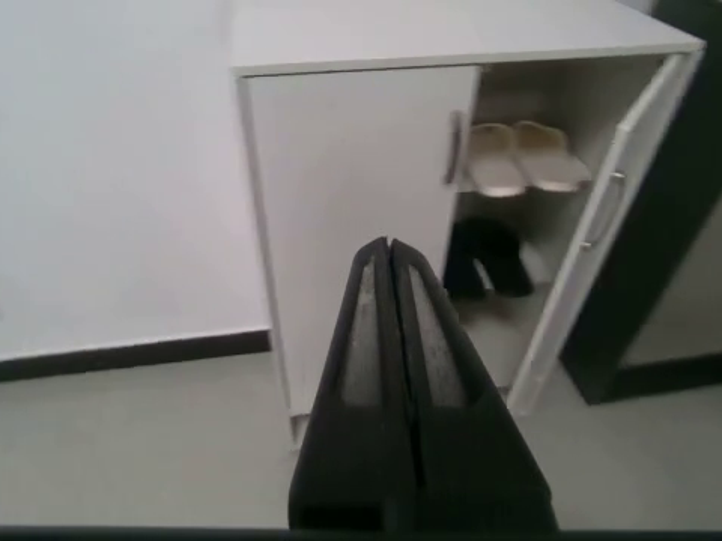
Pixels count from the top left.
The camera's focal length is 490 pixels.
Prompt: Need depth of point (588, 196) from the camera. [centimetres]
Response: 83.6 centimetres

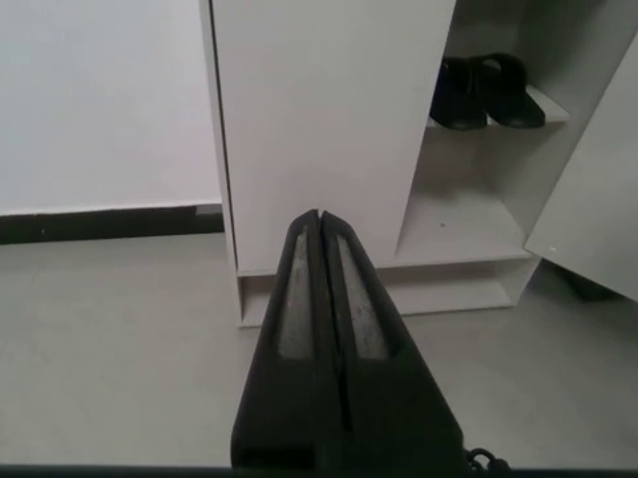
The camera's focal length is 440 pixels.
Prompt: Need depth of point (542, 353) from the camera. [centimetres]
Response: 86.3 centimetres

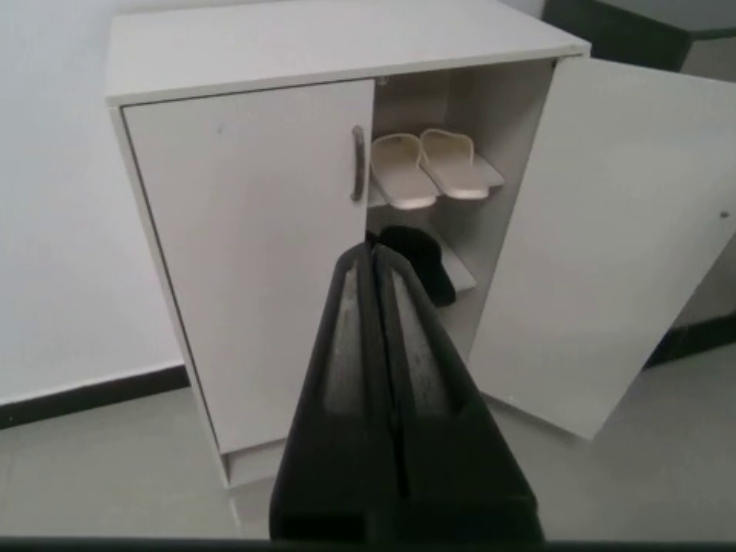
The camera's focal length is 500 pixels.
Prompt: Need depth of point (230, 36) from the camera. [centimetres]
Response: 59.7 centimetres

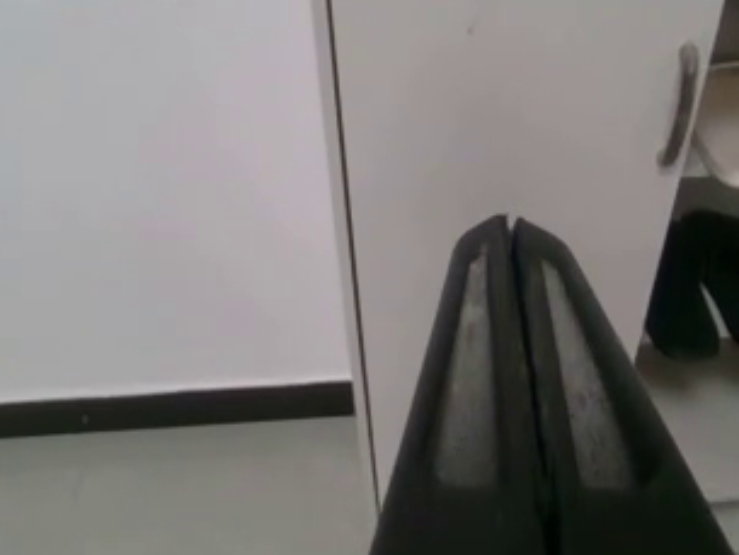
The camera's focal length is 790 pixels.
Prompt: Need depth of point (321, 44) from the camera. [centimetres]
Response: 51.0 centimetres

